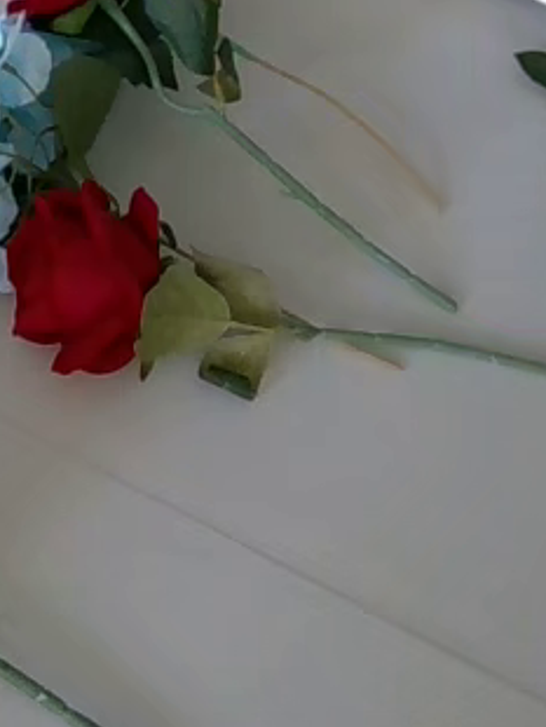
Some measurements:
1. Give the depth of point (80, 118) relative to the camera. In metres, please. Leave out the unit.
0.433
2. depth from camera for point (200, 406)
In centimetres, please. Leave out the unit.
43.5
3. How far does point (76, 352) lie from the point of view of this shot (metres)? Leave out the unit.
0.391
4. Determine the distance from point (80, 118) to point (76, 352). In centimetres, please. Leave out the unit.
12.2
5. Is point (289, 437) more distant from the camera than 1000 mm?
no
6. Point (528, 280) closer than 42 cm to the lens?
no
